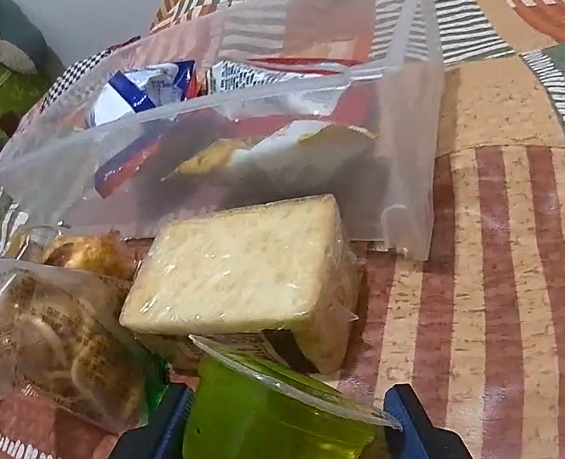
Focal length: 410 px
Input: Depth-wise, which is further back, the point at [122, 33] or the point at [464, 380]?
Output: point at [122, 33]
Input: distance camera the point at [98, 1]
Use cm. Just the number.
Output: 135.9
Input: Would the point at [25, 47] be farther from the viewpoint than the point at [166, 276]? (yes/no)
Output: Yes.
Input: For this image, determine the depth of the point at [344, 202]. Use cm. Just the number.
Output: 15.1
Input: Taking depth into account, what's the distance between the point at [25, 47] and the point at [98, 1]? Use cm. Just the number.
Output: 34.1
